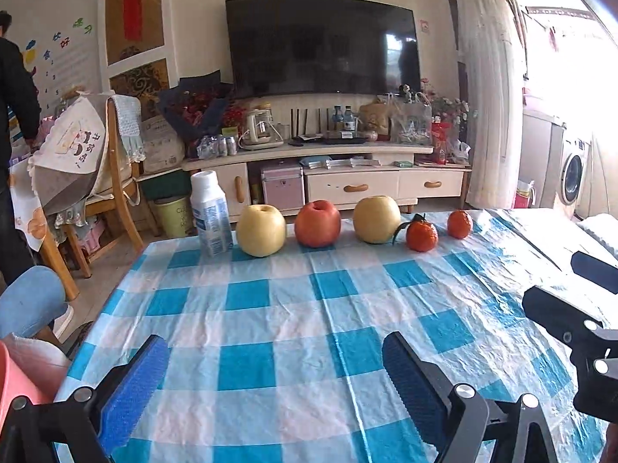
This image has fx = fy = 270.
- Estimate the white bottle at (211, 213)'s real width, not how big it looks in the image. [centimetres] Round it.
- 5 cm
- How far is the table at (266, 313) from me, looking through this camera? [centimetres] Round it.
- 31 cm
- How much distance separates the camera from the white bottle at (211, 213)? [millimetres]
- 394 mm
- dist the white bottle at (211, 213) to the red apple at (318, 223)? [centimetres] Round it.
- 16 cm
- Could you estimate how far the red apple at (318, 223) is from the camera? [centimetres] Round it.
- 39 cm
